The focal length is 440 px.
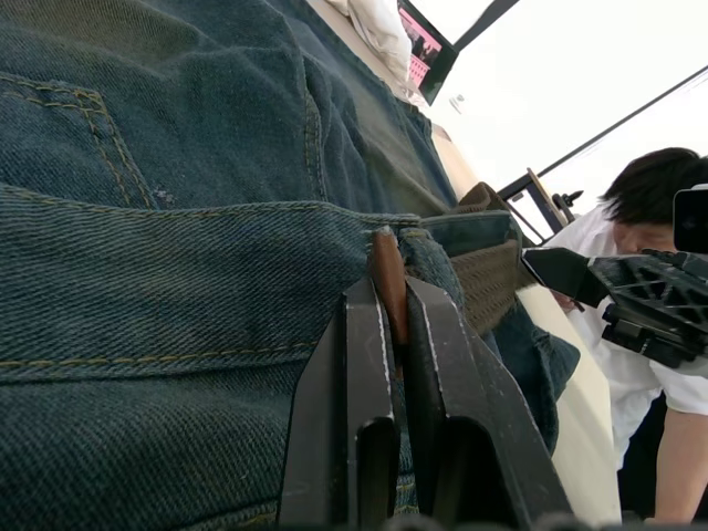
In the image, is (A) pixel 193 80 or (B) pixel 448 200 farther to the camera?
(B) pixel 448 200

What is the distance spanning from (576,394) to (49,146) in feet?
1.366

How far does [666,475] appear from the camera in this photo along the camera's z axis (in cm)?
81.3

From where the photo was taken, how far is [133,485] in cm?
7.3

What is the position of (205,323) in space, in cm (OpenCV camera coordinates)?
(-3.4, 1.4, 10.1)

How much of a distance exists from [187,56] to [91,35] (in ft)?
0.121

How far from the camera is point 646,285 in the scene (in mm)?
221

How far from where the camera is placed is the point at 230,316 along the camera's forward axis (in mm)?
106

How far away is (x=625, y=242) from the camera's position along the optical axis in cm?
87.5

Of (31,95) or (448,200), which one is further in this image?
(448,200)

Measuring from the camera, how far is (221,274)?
111 millimetres

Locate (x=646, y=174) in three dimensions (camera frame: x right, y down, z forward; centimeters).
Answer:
(60.0, -18.2, 87.3)

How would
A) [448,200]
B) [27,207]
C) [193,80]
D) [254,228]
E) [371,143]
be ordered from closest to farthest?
[27,207]
[254,228]
[193,80]
[371,143]
[448,200]

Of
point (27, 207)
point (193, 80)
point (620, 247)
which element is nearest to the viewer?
point (27, 207)

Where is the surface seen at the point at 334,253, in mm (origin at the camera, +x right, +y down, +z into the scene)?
(-5, -3, 124)

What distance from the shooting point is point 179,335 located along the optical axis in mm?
96

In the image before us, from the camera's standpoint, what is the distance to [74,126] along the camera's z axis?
0.376 feet

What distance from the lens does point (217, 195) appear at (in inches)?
5.61

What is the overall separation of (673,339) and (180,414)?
25.2 cm

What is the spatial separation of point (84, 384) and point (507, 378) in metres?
0.074

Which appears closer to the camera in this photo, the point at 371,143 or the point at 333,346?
the point at 333,346

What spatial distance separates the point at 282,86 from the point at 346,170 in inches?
2.07
